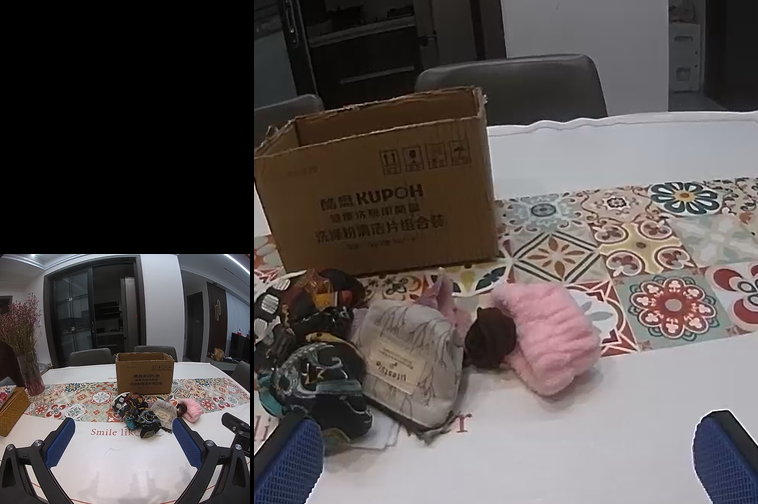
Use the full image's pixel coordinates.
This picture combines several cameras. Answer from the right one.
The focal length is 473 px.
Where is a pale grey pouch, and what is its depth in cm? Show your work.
Position in the image: (411, 359)
Endpoints: (404, 418), (409, 301)
Apparent size = √((409 − 404)² + (418 − 301)²) = 117 px
Physical size ≈ 8.6 cm
Depth = focal length × physical size / apparent size = 473 × 8.6 / 117 = 34.8 cm
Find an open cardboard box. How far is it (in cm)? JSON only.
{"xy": [377, 191], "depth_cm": 42.6}
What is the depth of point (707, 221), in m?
0.510
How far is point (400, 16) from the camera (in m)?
3.137
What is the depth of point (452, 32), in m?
1.627
